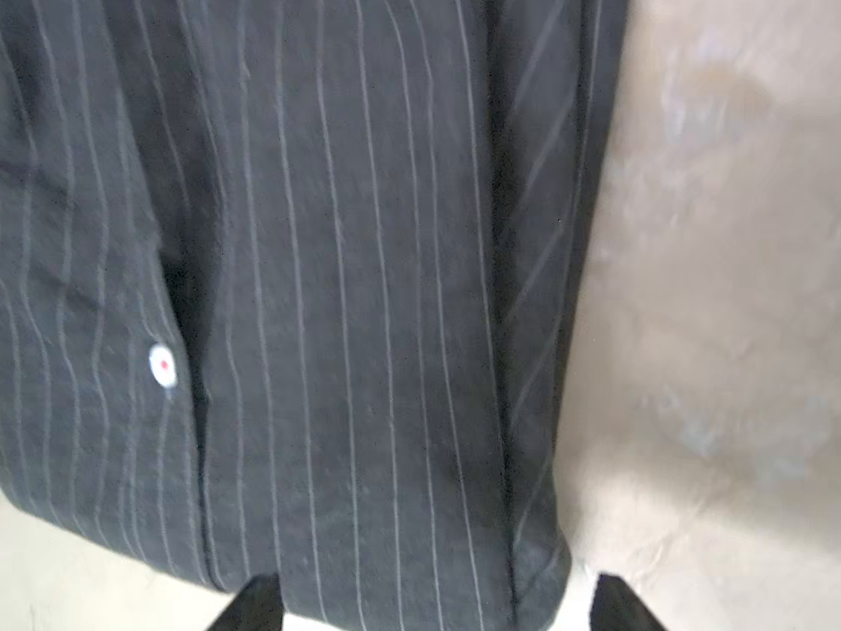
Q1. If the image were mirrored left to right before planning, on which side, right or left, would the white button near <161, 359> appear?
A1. right

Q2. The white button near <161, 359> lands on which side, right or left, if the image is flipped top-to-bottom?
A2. left

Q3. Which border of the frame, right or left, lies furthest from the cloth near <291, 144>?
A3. right

